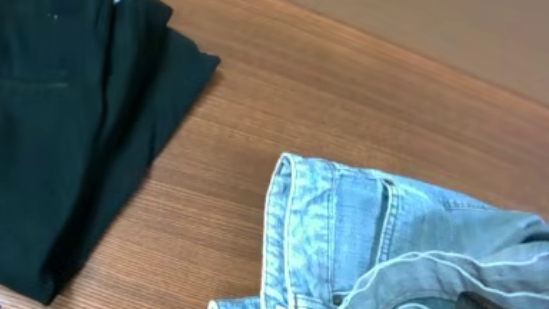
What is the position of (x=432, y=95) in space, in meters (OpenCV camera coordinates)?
(0.165, -0.063, 0.505)

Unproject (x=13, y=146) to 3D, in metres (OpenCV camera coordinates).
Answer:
(-0.178, -0.005, 0.300)

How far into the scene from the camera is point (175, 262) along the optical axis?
13.52 inches

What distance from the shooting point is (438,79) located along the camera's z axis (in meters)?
0.518

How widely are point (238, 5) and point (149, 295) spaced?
0.297m

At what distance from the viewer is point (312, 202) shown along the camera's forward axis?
0.360m

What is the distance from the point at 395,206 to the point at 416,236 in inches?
1.16

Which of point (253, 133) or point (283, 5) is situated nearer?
point (253, 133)

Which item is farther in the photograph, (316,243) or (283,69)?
(283,69)

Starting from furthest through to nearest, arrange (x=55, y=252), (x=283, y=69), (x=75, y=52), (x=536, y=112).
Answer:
(x=536, y=112), (x=283, y=69), (x=75, y=52), (x=55, y=252)

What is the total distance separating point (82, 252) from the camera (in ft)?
1.046

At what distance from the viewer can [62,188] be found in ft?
0.974

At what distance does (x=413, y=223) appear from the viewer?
385mm

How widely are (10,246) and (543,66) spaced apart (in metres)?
0.523

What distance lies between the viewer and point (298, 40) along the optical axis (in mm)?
477

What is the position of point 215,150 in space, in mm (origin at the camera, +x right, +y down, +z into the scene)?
(-51, -3, 394)

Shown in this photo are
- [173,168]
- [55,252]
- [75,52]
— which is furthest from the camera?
[173,168]

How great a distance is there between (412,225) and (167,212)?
0.196 meters

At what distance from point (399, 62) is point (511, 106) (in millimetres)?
138

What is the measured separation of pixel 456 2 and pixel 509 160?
0.172 metres

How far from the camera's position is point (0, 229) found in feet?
0.900

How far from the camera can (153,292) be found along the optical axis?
329 mm
